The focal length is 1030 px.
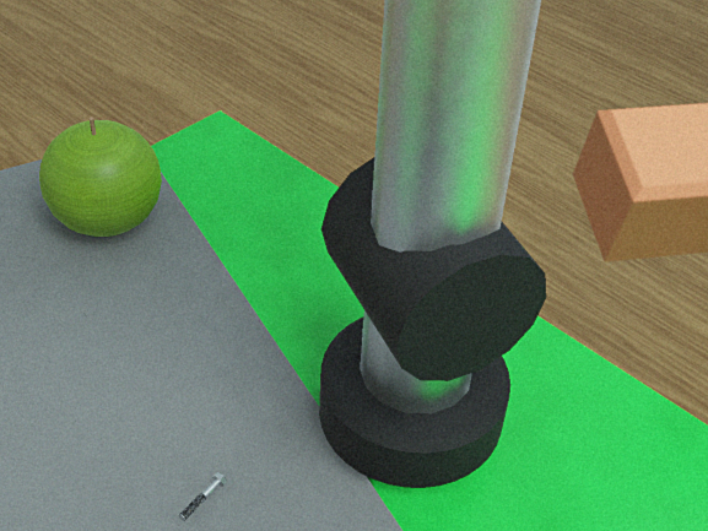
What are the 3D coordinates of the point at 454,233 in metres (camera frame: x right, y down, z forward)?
(0.038, -0.012, 0.394)

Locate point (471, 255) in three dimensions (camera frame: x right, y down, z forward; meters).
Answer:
(0.045, -0.004, 0.394)

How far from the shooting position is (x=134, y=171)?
0.56 meters

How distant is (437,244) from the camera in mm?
397

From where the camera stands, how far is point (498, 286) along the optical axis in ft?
1.34

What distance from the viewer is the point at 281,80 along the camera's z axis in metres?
1.90

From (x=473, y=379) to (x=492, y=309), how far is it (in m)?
0.08

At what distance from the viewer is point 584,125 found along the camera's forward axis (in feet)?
6.04

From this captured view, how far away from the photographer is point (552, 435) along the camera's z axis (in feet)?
1.67

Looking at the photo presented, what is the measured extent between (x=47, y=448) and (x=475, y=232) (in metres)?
0.23

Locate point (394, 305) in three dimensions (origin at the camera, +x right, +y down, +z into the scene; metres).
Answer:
(0.016, 0.016, 0.403)

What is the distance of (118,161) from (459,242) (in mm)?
238

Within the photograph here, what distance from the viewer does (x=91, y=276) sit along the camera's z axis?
574 millimetres

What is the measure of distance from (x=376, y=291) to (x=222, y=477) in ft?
0.41

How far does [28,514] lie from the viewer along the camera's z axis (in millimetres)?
461

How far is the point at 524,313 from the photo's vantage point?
427mm
